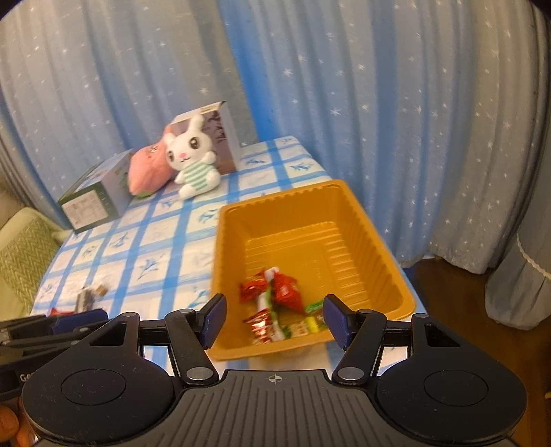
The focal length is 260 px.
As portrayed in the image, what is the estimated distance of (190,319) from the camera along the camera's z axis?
93 mm

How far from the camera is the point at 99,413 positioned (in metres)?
0.035

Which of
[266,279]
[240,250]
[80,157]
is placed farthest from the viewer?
[80,157]

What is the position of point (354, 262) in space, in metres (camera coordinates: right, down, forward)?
(0.116, 0.036, 0.364)

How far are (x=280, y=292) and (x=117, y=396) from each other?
0.921 ft

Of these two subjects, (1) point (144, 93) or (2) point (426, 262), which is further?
(2) point (426, 262)

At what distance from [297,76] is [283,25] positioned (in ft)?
0.578

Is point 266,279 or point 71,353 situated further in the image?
point 266,279

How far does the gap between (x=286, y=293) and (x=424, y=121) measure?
31.64 inches

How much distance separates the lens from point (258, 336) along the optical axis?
28.9cm

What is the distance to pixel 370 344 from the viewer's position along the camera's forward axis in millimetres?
71

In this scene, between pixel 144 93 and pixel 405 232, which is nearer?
pixel 144 93

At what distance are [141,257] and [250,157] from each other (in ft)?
1.418

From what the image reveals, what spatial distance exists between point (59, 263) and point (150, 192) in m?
0.357

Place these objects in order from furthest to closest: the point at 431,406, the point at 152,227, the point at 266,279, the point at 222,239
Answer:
the point at 152,227 > the point at 222,239 > the point at 266,279 > the point at 431,406

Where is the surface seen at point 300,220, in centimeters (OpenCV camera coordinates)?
(4.4, -3.0, 44.5)

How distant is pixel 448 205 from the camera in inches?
37.76

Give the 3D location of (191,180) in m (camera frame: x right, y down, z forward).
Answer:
(-0.201, -0.140, 0.591)

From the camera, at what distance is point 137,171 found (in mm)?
639

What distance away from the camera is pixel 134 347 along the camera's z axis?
0.064m

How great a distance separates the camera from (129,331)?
0.072 metres

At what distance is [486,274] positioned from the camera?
1.043 metres

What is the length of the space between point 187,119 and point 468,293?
1407mm
